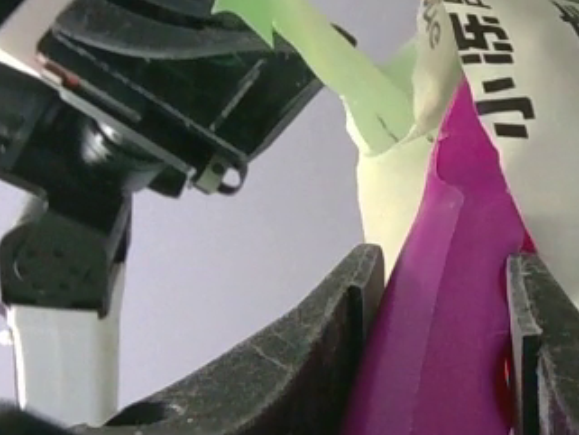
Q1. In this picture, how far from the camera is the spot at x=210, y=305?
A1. 95.2 cm

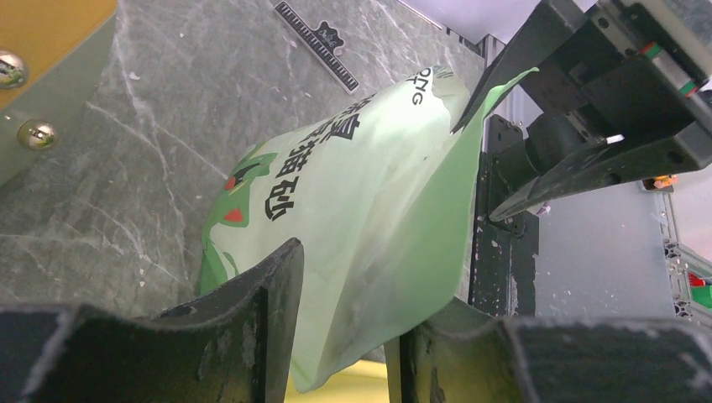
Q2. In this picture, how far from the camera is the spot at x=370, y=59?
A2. 52.6 cm

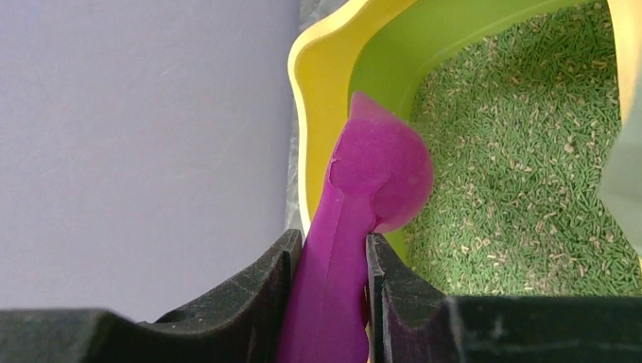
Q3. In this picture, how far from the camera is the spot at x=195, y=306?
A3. 8.8 cm

